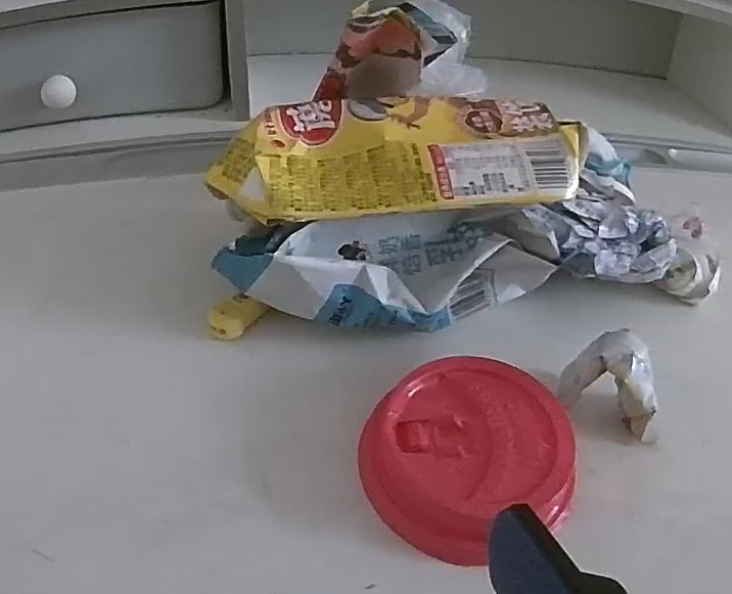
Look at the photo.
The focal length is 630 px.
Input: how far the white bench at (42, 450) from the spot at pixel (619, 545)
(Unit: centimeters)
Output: 22 centimeters
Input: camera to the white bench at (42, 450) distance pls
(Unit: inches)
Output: 8 inches
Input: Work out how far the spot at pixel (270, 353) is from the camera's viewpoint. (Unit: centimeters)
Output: 26 centimeters
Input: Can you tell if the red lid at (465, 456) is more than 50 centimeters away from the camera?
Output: no
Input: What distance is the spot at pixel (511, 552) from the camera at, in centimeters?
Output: 10 centimeters
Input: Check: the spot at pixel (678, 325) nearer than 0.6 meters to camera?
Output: yes
